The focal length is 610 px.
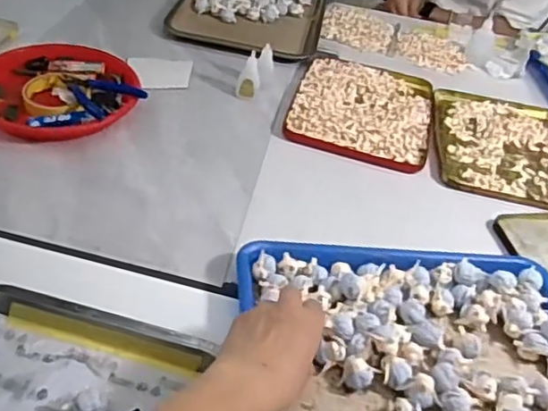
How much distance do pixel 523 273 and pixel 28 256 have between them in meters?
0.50

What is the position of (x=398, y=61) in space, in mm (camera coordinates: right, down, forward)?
(212, -249, 1030)

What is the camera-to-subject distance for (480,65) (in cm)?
103.5

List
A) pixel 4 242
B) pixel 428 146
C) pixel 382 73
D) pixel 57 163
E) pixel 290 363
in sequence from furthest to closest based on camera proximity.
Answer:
pixel 382 73 → pixel 428 146 → pixel 57 163 → pixel 4 242 → pixel 290 363

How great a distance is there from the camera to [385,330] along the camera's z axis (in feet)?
1.89

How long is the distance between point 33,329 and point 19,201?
18.0 centimetres

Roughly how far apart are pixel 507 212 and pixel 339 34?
478 millimetres

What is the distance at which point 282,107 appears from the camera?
0.86m

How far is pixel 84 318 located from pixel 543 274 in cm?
46.3

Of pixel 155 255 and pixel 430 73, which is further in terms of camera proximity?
pixel 430 73

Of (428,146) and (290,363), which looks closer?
(290,363)

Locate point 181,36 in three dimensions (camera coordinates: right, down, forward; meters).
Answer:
(-0.155, -0.286, 0.992)

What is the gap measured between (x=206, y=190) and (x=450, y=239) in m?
0.29

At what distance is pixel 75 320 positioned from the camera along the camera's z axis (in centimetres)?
54.7

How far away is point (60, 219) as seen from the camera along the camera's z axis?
64.8cm

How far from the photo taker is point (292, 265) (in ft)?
2.03

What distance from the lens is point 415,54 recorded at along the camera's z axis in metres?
1.05

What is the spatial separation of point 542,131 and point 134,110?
58.3 centimetres

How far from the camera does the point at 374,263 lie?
63.3cm

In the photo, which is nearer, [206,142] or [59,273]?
[59,273]

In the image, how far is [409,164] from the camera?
0.81 meters

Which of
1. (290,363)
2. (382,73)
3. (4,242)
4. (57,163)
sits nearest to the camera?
(290,363)

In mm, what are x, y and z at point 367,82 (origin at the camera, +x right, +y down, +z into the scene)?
(145, -192, 936)
